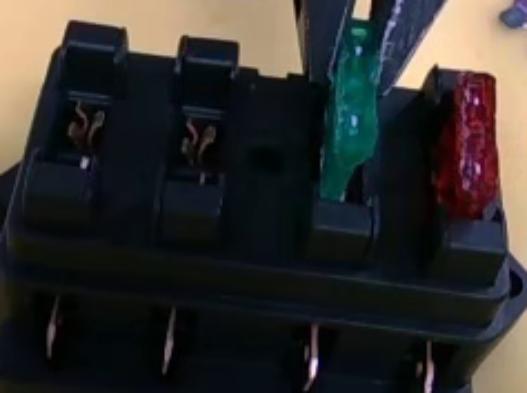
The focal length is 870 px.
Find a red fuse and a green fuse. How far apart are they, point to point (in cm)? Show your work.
Red fuse: pixel (465, 167), depth ≈ 10.5 cm
Green fuse: pixel (352, 118), depth ≈ 10.6 cm
Offset across the image ≈ 1.5 cm
Depth offset = 10.6 − 10.5 = 0.1 cm
Straight-line distance = √(offset across the image² + depth offset²) = √(1.5² + 0.1²) = 1.5 cm
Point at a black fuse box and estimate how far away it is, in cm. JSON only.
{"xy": [170, 271], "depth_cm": 10.7}
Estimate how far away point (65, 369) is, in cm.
11.8
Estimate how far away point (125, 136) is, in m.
0.113
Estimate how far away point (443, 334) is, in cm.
10.8
